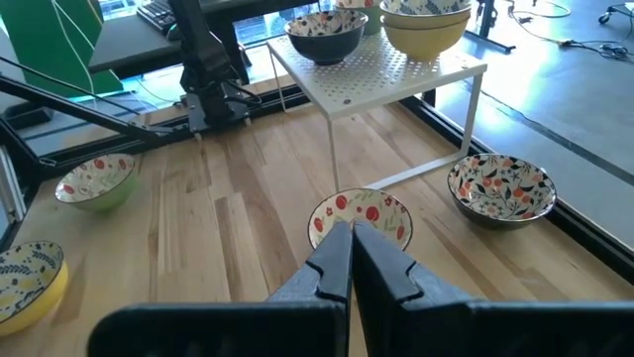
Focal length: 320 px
If the hand keeps moving straight where it points, how far until the fingertips are level with the red-flowered bowl at pixel column 369, row 204 (inches)? Round it. Just the number.
Answer: 11
Horizontal alignment with the red-flowered bowl at pixel column 369, row 204 requires moving which way, left or right?
Answer: right
